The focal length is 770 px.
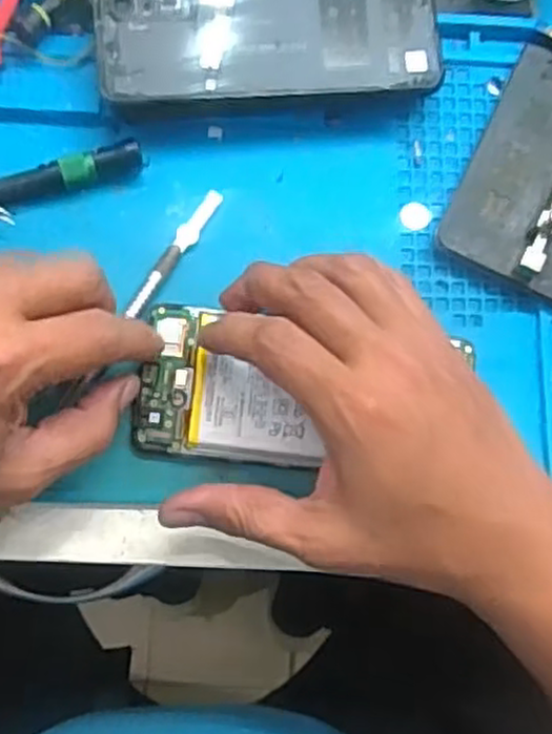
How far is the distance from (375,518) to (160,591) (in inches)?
28.10

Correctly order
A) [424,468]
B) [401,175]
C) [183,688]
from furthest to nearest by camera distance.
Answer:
[183,688] > [401,175] > [424,468]

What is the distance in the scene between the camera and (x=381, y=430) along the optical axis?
0.285 m

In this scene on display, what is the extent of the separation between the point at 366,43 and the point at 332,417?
19.6 cm

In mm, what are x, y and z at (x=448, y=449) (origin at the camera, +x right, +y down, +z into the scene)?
(65, 32, 295)

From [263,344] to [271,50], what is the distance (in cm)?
15.8

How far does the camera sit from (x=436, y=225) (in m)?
0.391

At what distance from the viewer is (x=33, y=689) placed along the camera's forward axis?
511 millimetres

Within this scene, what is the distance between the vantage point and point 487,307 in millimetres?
386

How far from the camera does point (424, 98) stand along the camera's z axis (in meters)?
0.406

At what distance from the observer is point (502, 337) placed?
38.3 centimetres

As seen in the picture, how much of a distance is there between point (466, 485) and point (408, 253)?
0.454ft

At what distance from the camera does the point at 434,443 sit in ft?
0.961

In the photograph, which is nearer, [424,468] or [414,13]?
[424,468]

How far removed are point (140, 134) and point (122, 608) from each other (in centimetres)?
79.9

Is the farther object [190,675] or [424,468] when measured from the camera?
[190,675]

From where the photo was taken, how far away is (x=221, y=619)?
1.032m

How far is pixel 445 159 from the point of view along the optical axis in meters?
0.403

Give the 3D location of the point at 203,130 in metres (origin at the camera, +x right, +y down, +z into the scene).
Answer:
(-0.037, -0.116, 0.387)

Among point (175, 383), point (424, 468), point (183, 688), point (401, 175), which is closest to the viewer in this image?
point (424, 468)

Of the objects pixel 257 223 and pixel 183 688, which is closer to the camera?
pixel 257 223

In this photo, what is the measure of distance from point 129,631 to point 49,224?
787mm

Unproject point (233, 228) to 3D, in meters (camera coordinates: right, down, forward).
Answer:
(-0.021, -0.067, 0.380)
